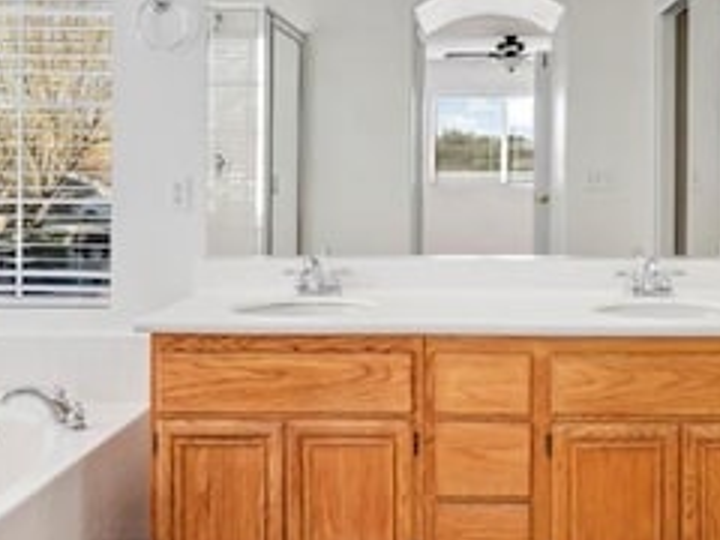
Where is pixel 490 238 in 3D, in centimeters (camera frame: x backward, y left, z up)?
(-355, -43, 10)

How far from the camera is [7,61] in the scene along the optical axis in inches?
144

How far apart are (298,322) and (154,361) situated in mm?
407

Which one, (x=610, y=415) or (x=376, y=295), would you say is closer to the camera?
(x=610, y=415)

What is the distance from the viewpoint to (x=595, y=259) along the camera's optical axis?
3.51 metres

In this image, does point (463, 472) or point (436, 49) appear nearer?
point (463, 472)

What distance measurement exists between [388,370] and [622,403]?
2.07 ft

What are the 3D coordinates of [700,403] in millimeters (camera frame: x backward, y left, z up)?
(-2871, -910, -356)

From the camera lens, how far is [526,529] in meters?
2.96

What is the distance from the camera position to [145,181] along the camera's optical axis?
143 inches

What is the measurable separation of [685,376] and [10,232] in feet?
7.26

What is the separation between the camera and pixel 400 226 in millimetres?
3582

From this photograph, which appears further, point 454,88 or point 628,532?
point 454,88

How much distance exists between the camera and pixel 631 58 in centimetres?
346

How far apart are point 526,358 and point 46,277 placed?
1.68 m

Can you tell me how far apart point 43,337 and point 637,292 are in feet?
6.30

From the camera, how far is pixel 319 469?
9.86ft

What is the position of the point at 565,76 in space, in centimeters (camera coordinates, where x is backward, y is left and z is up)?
(-349, -67, 63)

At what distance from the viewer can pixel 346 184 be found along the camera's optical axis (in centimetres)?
359

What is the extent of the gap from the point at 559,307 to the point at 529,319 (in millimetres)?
346

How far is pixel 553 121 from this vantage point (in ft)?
11.5
